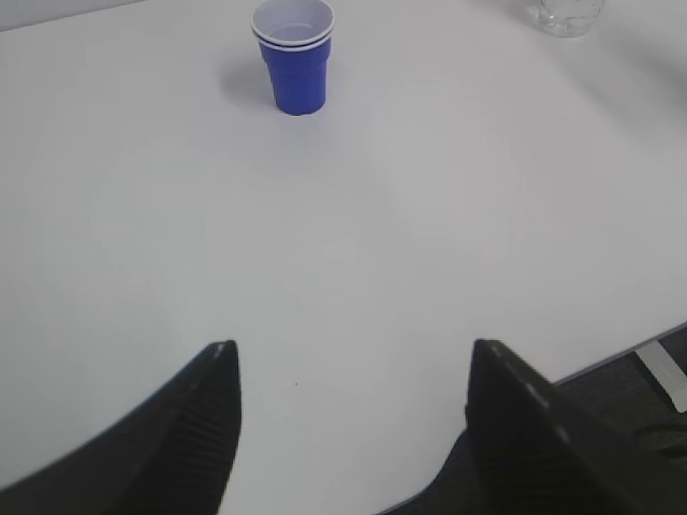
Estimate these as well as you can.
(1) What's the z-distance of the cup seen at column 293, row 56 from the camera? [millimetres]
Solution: About 443 mm.
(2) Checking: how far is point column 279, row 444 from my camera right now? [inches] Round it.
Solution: About 13 in.
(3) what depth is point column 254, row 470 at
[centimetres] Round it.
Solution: About 33 cm.
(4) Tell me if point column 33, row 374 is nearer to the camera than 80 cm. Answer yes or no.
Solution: Yes.
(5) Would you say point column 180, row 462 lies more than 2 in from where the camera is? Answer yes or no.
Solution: Yes.
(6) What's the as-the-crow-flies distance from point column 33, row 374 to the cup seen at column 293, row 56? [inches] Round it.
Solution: About 12 in.
